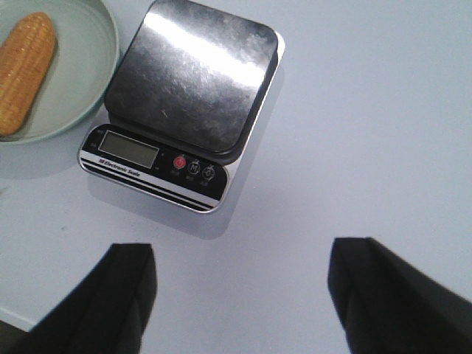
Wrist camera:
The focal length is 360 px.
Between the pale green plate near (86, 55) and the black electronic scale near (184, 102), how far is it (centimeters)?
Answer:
13.5 centimetres.
